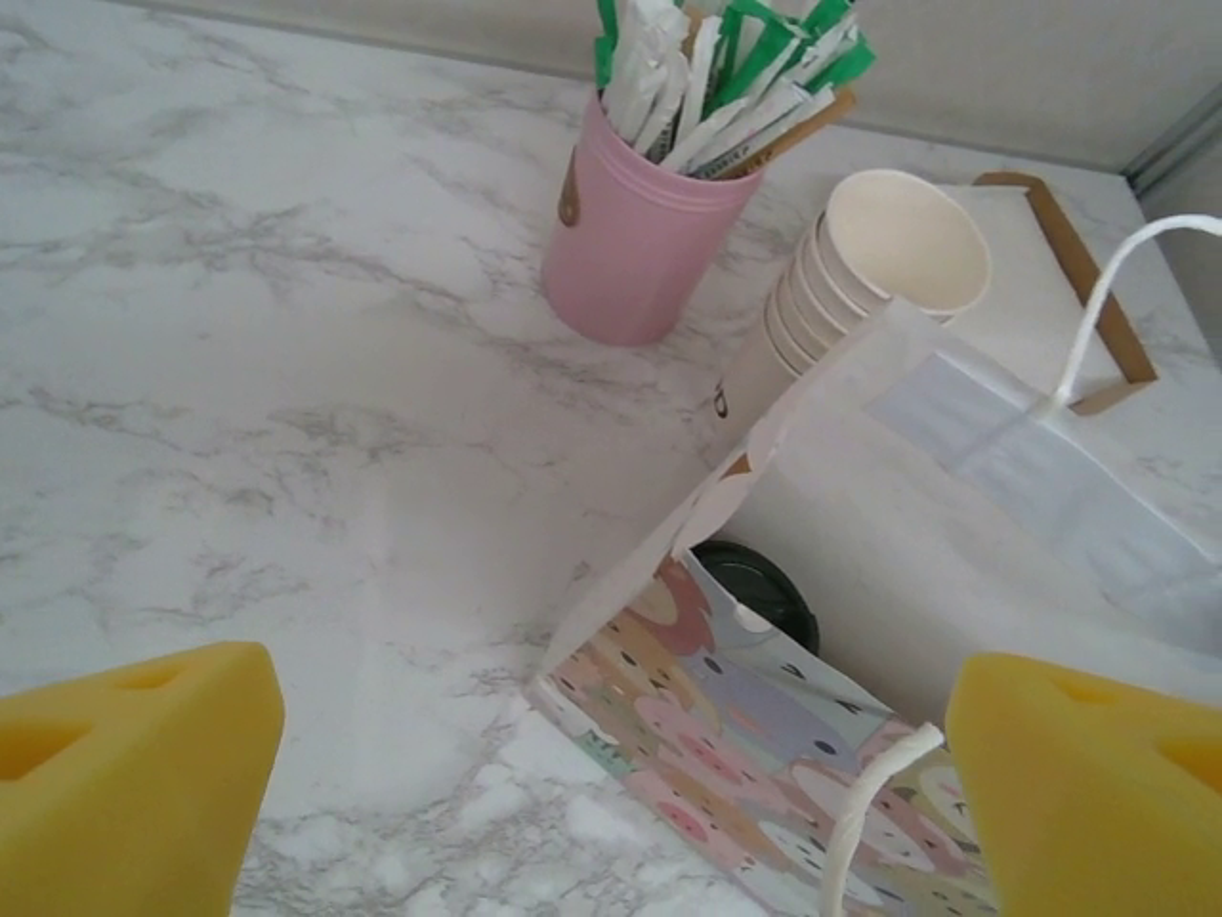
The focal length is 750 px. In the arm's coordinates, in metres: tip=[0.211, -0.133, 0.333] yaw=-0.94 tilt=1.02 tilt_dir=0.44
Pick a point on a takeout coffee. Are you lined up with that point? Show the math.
Takeout coffee: pixel (757, 583)
Going straight down, the gripper lands at: (428, 799)
Offset right in the image ≈ 0.123 m
Offset up in the image ≈ 0.085 m
Image right, in the arm's axes = (cos(yaw), sin(yaw)) = (cos(-0.94), sin(-0.94)) = (0.590, -0.808)
Image up, in the arm's axes = (-sin(yaw), cos(yaw)) = (0.808, 0.590)
Move = offset right * image right + offset up * image up = 0.123 * (0.590, -0.808) + 0.085 * (0.808, 0.590) = (0.141, -0.049) m
Goal = tip + move = (0.211, -0.133) + (0.141, -0.049) = (0.352, -0.182) m
Length of the move = sqrt(0.141^2 + (-0.049)^2) = 0.149 m
Lined up (within 0.02 m)? 0.149 >= 0.02, so no
